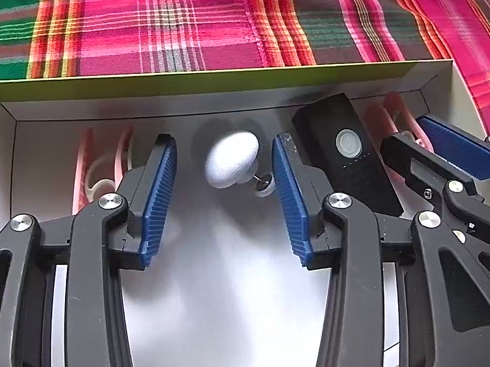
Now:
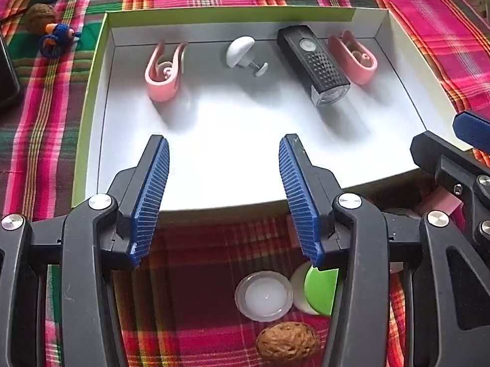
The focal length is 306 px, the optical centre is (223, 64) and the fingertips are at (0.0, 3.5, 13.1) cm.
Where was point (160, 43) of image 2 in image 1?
[91, 135]
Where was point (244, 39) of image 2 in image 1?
[243, 141]
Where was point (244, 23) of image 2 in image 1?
[241, 92]
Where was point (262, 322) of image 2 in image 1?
out of view
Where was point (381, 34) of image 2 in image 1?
[430, 86]
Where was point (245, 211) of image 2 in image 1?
out of view
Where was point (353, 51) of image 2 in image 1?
[403, 131]
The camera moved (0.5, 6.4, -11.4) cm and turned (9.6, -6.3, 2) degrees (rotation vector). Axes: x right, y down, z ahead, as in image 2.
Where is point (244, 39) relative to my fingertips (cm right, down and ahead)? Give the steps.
Match in image 1: (243, 141)
Lens distortion: small
Corrected for the turn = (243, 141) rotated by (-9.6, 6.3, -2) degrees = (283, 199)
Disparity in y = 199 − 39 = 160 px
Pixels from centre = 199 − 64 = 135 px
Depth = (focal length × move down − pixels from centre × move ahead) / disparity = (306 × 6.4 − 135 × (-11.4)) / 160 = (1958.4 − (-1539)) / 160 = 3497.4 / 160 = 21.9 cm
Right of the camera = (x − centre x) × depth / focal length = (244 − 223) × 21.9 / 306 = 1.5 cm
Down from the camera = (y − centre y) × depth / focal length = (39 − 64) × 21.9 / 306 = -1.8 cm
From the fingertips = (right, down, depth) − fingertips = (1.5, -1.8, 21.9) − (0.0, 3.5, 13.1) = (1.5, -5.3, 8.8) cm
Between the fingers? no
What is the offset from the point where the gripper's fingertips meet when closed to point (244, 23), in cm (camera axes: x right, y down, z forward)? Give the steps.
Match in image 1: (241, 92)
Lens distortion: small
Corrected for the turn = (241, 92) rotated by (-9.6, 6.3, -2) degrees = (278, 144)
Disparity in y = 144 − 23 = 121 px
Pixels from centre = 144 − 64 = 80 px
Depth = (focal length × move down − pixels from centre × move ahead) / disparity = (306 × 6.4 − 80 × (-11.4)) / 121 = (1958.4 − (-912)) / 121 = 2870.4 / 121 = 23.7 cm
Right of the camera = (x − centre x) × depth / focal length = (244 − 223) × 23.7 / 306 = 1.6 cm
Down from the camera = (y − centre y) × depth / focal length = (23 − 64) × 23.7 / 306 = -3.2 cm
From the fingertips = (right, down, depth) − fingertips = (1.6, -3.2, 23.7) − (0.0, 3.5, 13.1) = (1.6, -6.7, 10.6) cm
Between the fingers? no
